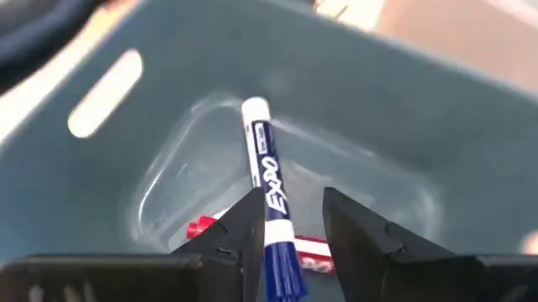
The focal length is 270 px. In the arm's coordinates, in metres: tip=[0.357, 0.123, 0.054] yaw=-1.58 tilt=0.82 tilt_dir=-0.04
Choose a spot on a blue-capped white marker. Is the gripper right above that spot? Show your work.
Blue-capped white marker: at (284, 282)
Spot straight below the gripper: (290, 215)
Gap right in the picture ≈ -0.005 m
Gap up in the picture ≈ -0.030 m
Picture right, in the arm's axes = (cos(yaw), sin(yaw)) = (cos(-1.58), sin(-1.58)) = (-0.009, -1.000)
Picture up, in the arm's axes = (-sin(yaw), cos(yaw)) = (1.000, -0.009)
Move = gap right · picture right + gap up · picture up = -0.005 · (-0.009, -1.000) + (-0.030) · (1.000, -0.009) = (-0.030, 0.005) m
New position = tip + move = (0.357, 0.123) + (-0.030, 0.005) = (0.327, 0.128) m
Distance to move = √((-0.030)² + 0.005²) = 0.030 m
Lined up (within 0.02 m)? 0.030 ≥ 0.02, so no
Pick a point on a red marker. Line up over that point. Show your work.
Red marker: at (313, 247)
Spot straight below the gripper: (290, 215)
Gap right in the picture ≈ 0.012 m
Gap up in the picture ≈ -0.013 m
Picture right, in the arm's axes = (cos(yaw), sin(yaw)) = (cos(-1.58), sin(-1.58)) = (-0.009, -1.000)
Picture up, in the arm's axes = (-sin(yaw), cos(yaw)) = (1.000, -0.009)
Move = gap right · picture right + gap up · picture up = 0.012 · (-0.009, -1.000) + (-0.013) · (1.000, -0.009) = (-0.013, -0.012) m
New position = tip + move = (0.357, 0.123) + (-0.013, -0.012) = (0.344, 0.111) m
Distance to move = √((-0.013)² + (-0.012)²) = 0.018 m
Lined up to begin with (within 0.02 m)? 0.018 < 0.02, so yes
